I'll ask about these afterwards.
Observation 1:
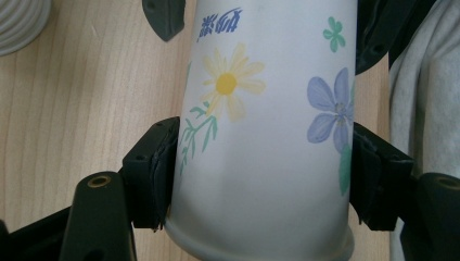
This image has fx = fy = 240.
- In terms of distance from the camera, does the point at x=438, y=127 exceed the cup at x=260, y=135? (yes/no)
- Yes
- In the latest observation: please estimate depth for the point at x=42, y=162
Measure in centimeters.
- Depth: 13.6 cm.
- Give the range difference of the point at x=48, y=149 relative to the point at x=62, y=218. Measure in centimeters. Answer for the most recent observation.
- The point at x=48, y=149 sits 8.1 cm further back.
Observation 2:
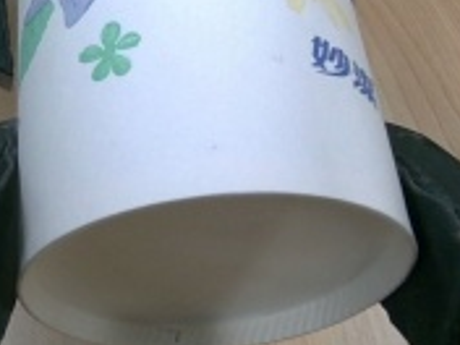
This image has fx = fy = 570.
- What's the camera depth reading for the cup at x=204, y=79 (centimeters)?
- Looks like 6.7 cm.
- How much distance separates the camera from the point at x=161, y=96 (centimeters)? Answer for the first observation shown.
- About 14.9 cm from the camera.
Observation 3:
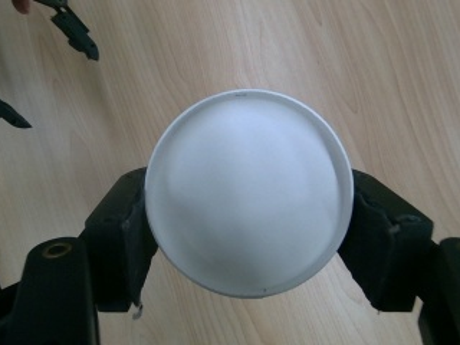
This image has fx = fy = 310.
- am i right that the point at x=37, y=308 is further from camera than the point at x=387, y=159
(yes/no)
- No
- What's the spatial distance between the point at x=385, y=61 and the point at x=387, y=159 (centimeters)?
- Just about 10.1 cm.
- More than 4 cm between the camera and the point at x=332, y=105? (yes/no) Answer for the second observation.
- Yes
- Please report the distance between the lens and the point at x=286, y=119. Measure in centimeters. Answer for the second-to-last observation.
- Depth: 6.8 cm.
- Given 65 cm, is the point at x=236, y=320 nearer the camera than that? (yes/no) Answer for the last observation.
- Yes
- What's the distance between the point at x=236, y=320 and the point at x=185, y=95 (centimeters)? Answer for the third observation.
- I get 23.8 cm.
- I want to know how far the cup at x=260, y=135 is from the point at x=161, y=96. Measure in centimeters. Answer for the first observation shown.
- Roughly 11.0 cm.
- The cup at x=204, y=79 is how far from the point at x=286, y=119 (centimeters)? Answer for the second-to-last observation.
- It comes to 1.0 cm.
